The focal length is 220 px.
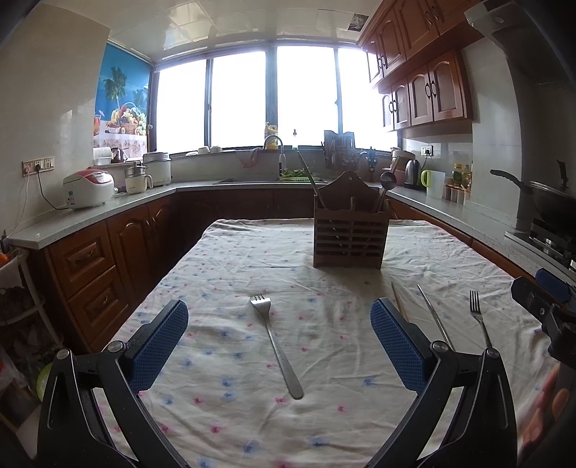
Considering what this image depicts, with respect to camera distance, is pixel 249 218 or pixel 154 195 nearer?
pixel 154 195

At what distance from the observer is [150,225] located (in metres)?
1.189

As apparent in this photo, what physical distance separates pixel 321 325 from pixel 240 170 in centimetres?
185.4

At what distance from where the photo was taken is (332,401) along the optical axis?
161 millimetres

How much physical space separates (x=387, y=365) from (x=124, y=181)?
1.966 m

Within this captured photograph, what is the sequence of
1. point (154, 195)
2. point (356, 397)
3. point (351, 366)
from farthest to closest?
point (154, 195)
point (351, 366)
point (356, 397)

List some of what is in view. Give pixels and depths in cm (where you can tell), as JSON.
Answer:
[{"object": "faucet", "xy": [281, 157], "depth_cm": 176.6}, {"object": "green-handled jug", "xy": [434, 183], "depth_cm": 104.4}, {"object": "white rice cooker", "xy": [88, 188], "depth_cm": 84.3}, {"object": "bright window", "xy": [274, 97]}, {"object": "larger cooker", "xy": [157, 167], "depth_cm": 162.1}, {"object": "flowered cloth", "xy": [230, 414], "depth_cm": 14.8}]

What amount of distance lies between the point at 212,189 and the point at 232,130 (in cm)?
94.2

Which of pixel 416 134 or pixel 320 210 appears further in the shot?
pixel 416 134

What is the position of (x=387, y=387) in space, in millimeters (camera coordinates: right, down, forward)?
(112, 153, 165)

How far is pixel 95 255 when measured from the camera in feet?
2.444

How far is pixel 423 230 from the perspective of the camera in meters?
0.630

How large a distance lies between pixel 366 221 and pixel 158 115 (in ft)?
8.384

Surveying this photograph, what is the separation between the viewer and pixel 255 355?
222mm

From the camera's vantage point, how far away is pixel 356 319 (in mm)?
277

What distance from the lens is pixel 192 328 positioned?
0.844 feet

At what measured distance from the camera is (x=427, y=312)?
0.879 ft

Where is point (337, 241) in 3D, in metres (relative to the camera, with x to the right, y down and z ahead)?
(0.115, 0.010, 0.409)
